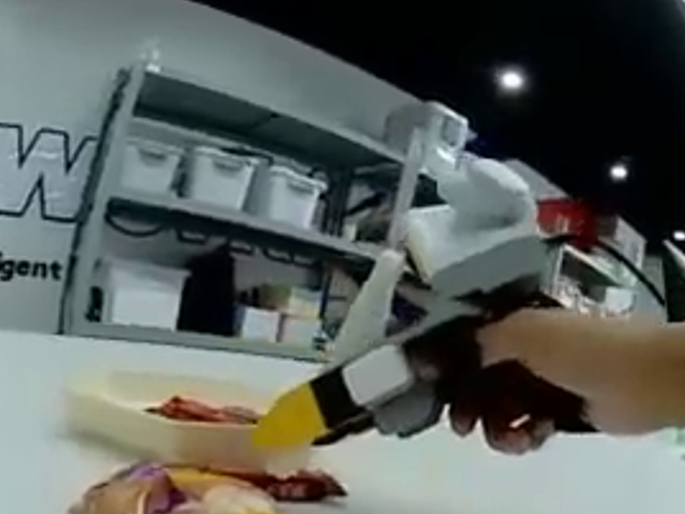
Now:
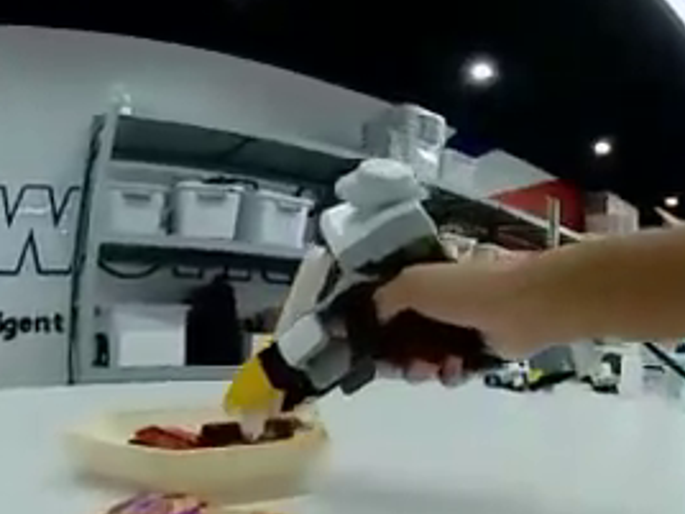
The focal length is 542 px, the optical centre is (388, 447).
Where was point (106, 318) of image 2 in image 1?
[104, 272]
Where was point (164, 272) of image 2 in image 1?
[169, 234]
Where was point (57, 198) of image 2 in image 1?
[72, 145]
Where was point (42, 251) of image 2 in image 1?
[49, 197]
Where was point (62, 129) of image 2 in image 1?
[87, 77]
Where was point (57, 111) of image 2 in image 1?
[84, 58]
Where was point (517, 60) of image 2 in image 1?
[546, 73]
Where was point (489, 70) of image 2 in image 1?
[519, 80]
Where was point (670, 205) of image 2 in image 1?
[679, 240]
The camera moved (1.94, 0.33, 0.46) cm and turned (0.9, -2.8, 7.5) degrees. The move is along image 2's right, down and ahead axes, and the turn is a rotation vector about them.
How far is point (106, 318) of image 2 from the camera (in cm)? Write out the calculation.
In image 1: (104, 272)
Lens distortion: too large to triangulate
Estimated depth ≈ 219.4 cm
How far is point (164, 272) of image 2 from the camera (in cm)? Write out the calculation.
In image 1: (169, 234)
Lens distortion: too large to triangulate
Estimated depth ≈ 256.3 cm
